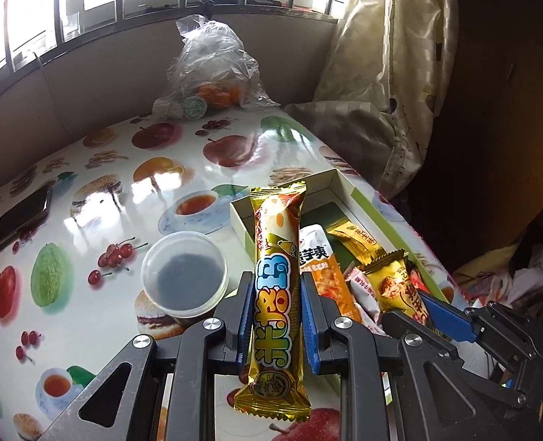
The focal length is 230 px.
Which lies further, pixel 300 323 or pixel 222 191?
pixel 222 191

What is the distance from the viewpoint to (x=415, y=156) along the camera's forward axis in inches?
21.01

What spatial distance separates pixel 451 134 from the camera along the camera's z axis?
1.929 ft

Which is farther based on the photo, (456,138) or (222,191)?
(456,138)

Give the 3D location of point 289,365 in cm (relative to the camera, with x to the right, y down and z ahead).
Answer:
(0.8, 6.6, 9.1)

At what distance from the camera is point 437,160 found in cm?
68.1

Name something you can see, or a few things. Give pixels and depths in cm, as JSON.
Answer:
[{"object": "long gold bar", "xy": [276, 299], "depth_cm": 10.2}]

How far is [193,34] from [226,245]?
350 mm

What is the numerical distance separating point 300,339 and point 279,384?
0.024 metres

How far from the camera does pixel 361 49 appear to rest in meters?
0.501

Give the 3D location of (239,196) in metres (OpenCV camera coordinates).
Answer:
(-0.040, -0.030, 0.291)

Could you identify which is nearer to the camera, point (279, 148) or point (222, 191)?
point (222, 191)

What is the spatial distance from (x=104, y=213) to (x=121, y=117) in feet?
0.963

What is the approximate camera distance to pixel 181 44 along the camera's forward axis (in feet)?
1.212

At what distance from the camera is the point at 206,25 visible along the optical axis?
274 millimetres

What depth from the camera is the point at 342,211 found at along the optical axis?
287 mm

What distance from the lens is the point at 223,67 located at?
13.05 inches

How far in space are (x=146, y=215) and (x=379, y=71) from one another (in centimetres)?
67.9
